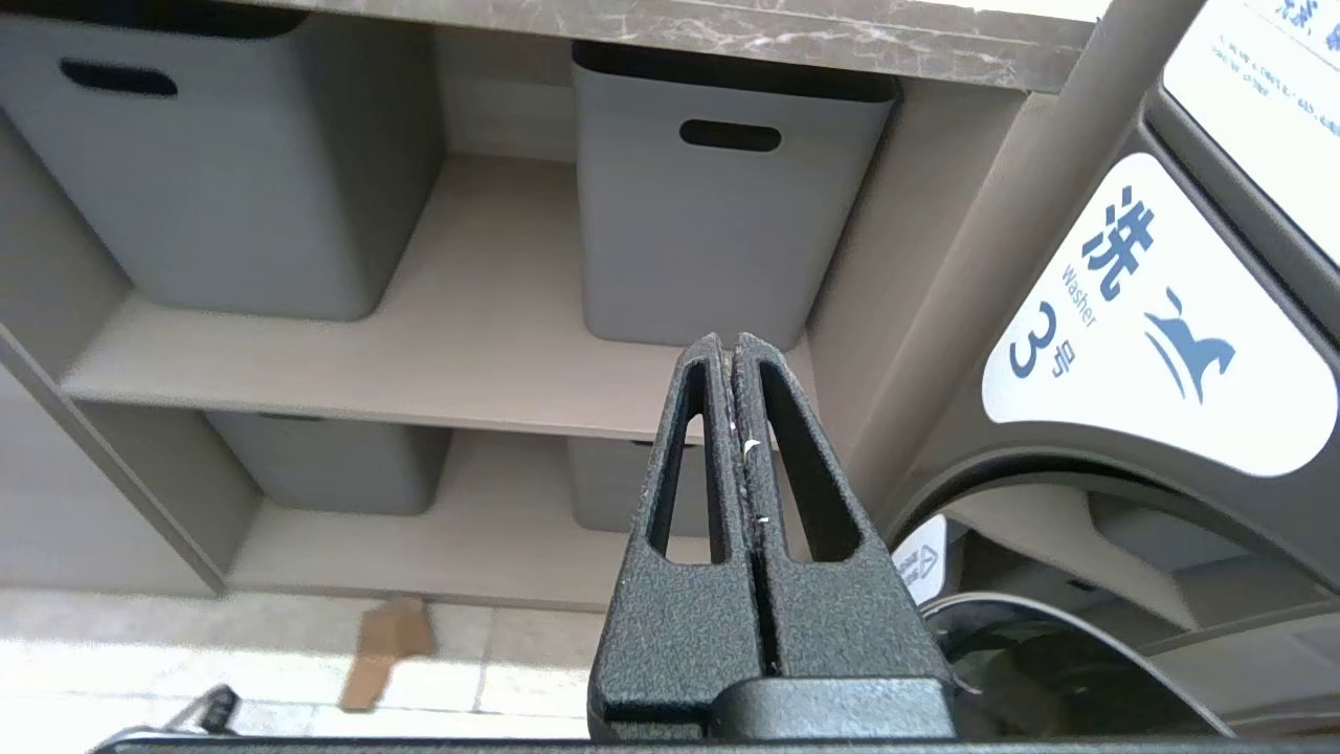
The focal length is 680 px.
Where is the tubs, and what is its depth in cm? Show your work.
Location: (722, 211)
Endpoints: (577, 189), (849, 217)
Size in pixels = sqrt((849 - 577)**2 + (217 - 189)**2) = 273 px
Actual size ~ 23.7 cm
Distance from the camera = focal length * actual size / size in pixels = 680 * 23.7 / 273 = 59.0 cm
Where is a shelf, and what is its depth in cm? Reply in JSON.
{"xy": [419, 346], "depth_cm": 70.7}
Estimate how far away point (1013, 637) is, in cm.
35.9
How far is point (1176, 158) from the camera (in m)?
0.26
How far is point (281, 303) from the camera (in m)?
0.69
